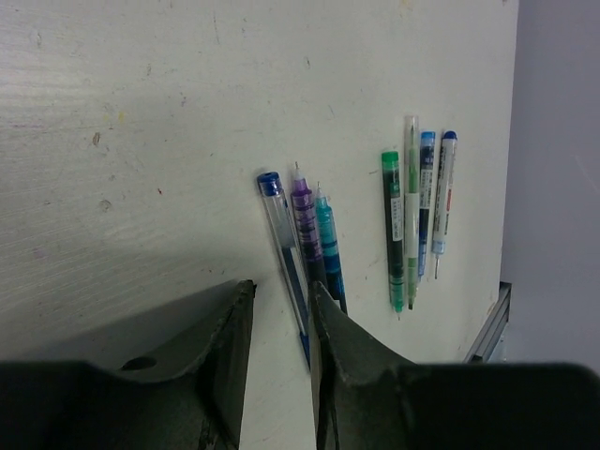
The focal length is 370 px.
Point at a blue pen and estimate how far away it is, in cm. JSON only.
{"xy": [427, 136], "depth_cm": 27.1}
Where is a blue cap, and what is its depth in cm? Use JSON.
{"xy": [269, 182], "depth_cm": 14.7}
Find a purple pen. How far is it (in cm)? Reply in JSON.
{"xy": [303, 201], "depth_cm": 16.5}
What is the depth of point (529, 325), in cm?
62.9
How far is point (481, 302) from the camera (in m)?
0.497
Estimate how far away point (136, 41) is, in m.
0.106
